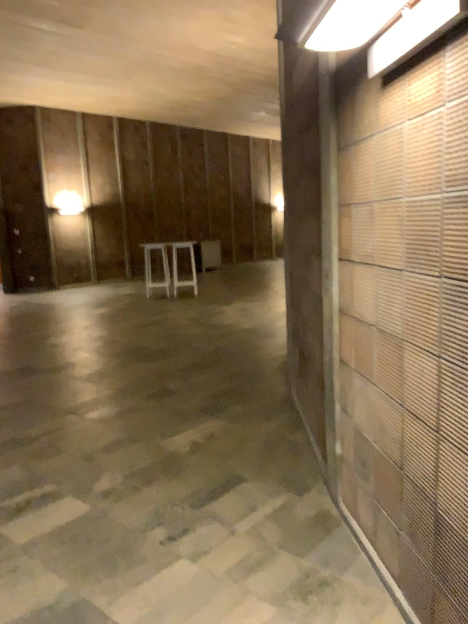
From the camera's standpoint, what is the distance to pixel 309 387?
11.4 feet

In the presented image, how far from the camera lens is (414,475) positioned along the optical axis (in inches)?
72.9

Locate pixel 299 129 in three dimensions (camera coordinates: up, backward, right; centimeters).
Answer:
(128, -368, 46)

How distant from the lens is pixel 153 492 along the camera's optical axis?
302 cm

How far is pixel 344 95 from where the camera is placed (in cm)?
232

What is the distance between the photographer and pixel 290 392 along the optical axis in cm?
446

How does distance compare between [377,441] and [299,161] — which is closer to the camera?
[377,441]

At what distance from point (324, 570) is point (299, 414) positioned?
1.81 metres

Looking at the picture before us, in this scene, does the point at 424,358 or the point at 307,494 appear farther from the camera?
the point at 307,494

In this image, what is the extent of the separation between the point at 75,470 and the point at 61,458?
0.81 ft

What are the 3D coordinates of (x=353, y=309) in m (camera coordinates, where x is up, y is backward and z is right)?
(0.00, -2.38, 0.54)

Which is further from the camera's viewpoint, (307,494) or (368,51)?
(307,494)

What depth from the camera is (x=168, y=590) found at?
220cm

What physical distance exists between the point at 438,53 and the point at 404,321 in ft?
2.82

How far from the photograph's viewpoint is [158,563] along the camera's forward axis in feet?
7.81

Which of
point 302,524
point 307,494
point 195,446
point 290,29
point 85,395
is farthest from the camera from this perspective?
point 85,395

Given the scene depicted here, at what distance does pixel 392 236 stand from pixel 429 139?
0.40m

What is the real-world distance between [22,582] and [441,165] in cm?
237

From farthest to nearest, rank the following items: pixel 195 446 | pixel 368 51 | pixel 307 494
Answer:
pixel 195 446
pixel 307 494
pixel 368 51

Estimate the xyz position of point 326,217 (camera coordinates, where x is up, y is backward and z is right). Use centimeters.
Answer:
(47, -262, 46)

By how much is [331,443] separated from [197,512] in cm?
81

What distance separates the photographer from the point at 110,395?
4.78m

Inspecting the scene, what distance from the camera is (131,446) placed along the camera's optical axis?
3.68 meters
